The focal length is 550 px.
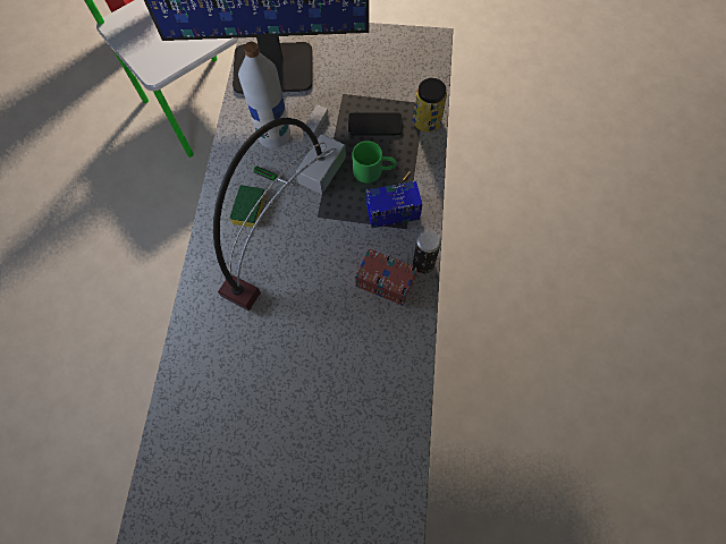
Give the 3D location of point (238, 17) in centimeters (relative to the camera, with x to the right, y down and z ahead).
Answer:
(-30.9, -63.4, 137.7)

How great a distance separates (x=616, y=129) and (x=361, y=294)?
1.763 m

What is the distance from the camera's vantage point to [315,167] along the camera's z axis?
1.362 meters

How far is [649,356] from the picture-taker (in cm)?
208.3

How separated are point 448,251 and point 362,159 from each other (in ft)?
3.006

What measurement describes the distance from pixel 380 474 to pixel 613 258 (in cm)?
152.9

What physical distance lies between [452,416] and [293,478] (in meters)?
0.982

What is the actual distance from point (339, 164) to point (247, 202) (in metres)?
0.254

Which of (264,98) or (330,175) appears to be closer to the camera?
(264,98)

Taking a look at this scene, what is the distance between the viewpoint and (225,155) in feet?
4.748

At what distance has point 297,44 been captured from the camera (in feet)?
5.155

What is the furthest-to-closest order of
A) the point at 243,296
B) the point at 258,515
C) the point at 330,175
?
the point at 330,175
the point at 243,296
the point at 258,515

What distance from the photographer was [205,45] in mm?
2073

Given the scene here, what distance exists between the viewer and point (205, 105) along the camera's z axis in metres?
2.535

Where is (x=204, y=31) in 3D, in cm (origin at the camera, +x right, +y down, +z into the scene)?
(-40.4, -61.6, 141.3)

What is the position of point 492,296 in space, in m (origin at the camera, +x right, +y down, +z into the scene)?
(0.512, 0.096, 2.179)

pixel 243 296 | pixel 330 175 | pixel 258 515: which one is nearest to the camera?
pixel 258 515

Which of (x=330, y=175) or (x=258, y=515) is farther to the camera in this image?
(x=330, y=175)

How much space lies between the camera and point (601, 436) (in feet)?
6.487

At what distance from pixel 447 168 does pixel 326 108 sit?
103.3cm

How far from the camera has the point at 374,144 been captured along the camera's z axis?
4.481 feet

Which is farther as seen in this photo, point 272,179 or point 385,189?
point 272,179

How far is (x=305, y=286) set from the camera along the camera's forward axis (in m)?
1.310
